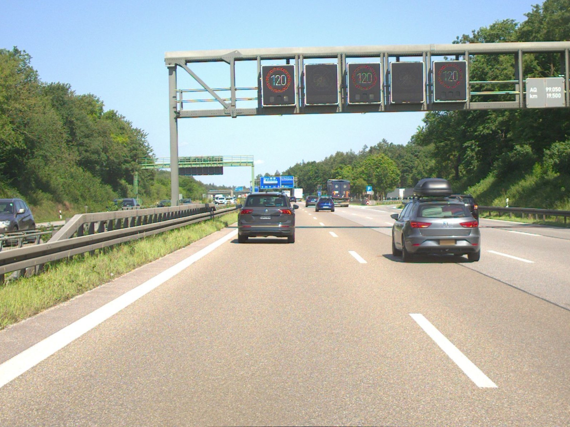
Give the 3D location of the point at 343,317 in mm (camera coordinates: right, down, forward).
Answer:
(718, 1272, 15002)

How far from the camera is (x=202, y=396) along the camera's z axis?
30.1 ft

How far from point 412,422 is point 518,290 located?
11171mm

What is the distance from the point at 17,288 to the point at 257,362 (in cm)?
634

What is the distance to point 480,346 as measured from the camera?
39.7 ft

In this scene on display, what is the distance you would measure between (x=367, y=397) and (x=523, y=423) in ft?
4.62

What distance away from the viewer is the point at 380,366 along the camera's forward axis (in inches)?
423

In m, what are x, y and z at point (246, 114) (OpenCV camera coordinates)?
(-1.72, -4.45, 54.95)

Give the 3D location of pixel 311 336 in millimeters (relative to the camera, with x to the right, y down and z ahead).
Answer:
(279, 1305, 13002)

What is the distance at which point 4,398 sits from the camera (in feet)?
29.7

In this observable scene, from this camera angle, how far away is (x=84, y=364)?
10.8 meters

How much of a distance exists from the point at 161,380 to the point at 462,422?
112 inches

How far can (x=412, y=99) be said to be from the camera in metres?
53.8

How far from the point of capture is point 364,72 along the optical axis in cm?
5382

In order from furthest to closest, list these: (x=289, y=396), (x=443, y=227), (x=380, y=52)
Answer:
(x=380, y=52), (x=443, y=227), (x=289, y=396)

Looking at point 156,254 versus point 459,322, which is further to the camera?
point 156,254

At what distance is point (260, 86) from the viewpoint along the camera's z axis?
55251 mm

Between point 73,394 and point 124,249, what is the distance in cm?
1592

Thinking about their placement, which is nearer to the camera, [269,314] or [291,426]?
[291,426]

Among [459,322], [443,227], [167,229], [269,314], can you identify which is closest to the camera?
[459,322]

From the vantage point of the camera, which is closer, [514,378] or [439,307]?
[514,378]

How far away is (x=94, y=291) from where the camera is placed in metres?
18.6

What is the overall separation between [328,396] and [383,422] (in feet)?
3.61
